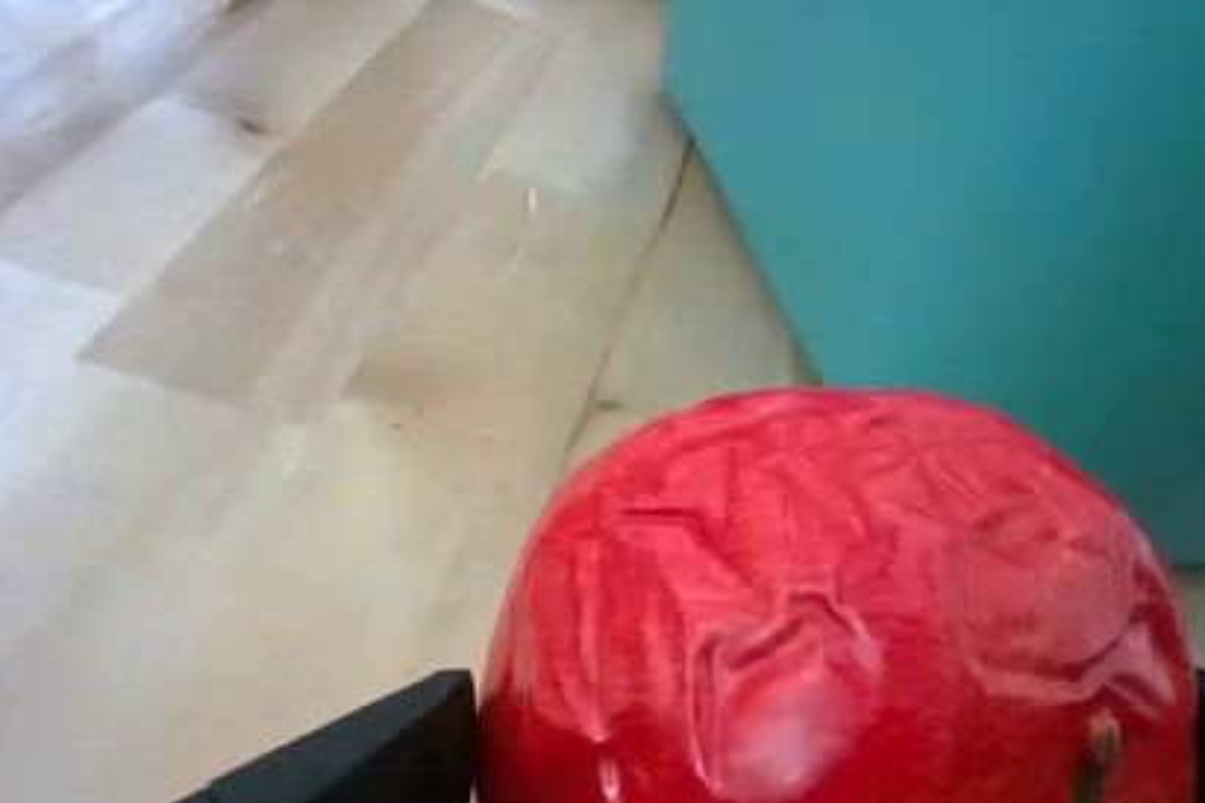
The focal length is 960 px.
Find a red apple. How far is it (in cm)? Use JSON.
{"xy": [839, 722], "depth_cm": 7.6}
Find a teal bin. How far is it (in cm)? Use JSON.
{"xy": [1171, 239], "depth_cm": 13.9}
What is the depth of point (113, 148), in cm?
20.8
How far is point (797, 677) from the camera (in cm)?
7.8
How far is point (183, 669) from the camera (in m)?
0.14
